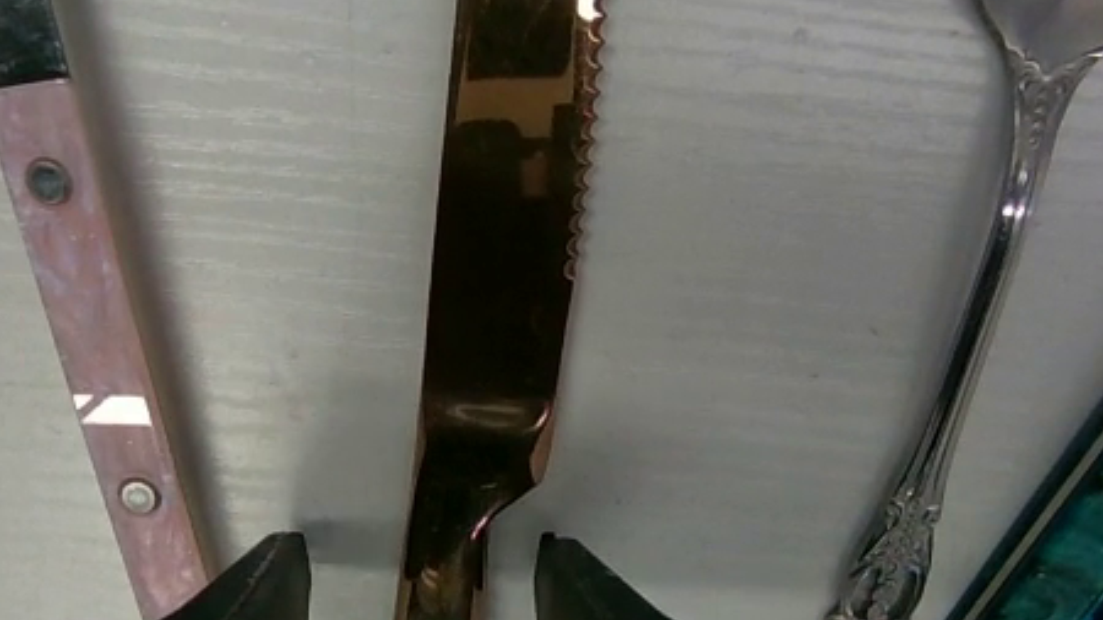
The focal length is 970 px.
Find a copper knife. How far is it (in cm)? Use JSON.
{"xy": [528, 28], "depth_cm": 11.8}
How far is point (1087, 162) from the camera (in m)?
0.122
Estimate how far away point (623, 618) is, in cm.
10.4
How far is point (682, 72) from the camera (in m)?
0.121
